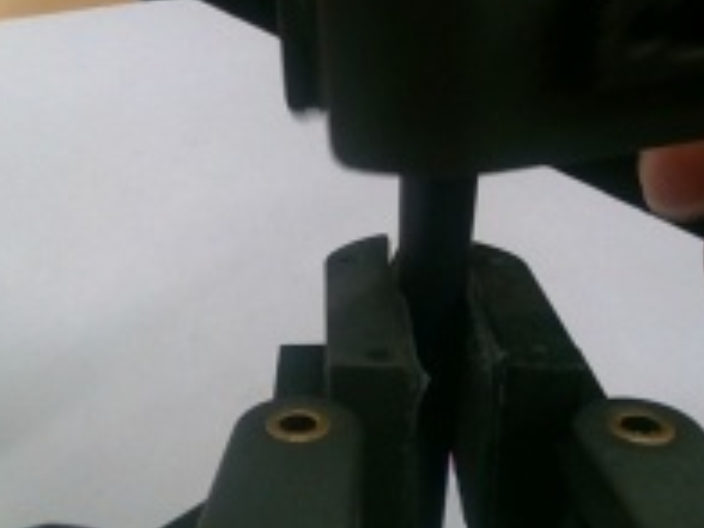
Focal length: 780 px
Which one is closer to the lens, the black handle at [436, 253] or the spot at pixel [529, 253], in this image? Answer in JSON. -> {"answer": "black handle at [436, 253]"}
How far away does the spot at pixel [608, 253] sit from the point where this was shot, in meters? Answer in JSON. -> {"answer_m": 0.433}
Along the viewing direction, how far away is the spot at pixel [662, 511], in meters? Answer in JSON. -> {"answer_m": 0.062}
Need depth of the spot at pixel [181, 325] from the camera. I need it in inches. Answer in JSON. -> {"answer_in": 11.3}
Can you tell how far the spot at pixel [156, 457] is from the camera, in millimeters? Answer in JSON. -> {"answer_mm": 231}
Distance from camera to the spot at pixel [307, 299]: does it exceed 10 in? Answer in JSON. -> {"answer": true}
